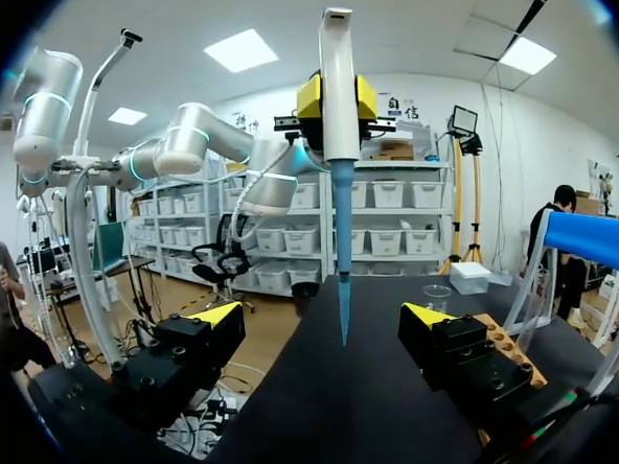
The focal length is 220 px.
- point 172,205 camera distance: 2.6 metres
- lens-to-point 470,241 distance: 2.0 metres
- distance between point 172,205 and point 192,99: 1.6 metres
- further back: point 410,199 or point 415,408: point 410,199
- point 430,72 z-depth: 1.8 metres
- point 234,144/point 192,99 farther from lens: point 192,99
